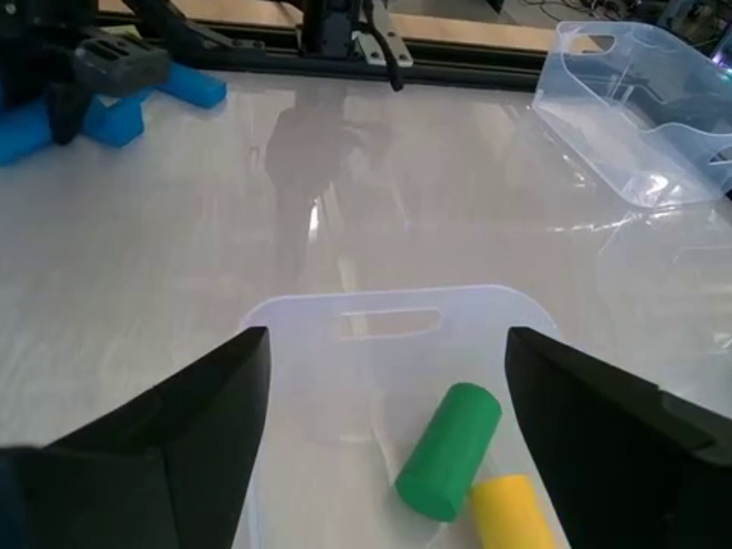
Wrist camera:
3D distance between point column 337, row 176 and the yellow block at pixel column 516, row 511: 27.1cm
distance camera to the green block at pixel column 447, row 447: 22.8cm
foreground pick, the yellow block at pixel column 516, row 511 vs point column 17, row 264: The yellow block at pixel column 516, row 511
